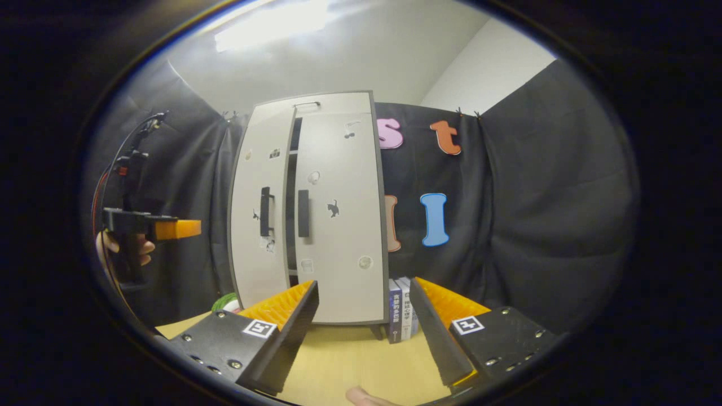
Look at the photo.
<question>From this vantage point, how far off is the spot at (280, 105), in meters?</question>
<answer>0.613m.</answer>
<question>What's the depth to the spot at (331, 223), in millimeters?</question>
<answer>528mm.</answer>
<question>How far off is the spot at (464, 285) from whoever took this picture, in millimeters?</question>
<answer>915mm.</answer>
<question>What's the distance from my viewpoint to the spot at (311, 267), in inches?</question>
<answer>19.8in.</answer>
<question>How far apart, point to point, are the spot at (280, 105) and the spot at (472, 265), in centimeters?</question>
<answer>143.0cm.</answer>
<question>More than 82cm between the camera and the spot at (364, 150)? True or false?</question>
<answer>False.</answer>
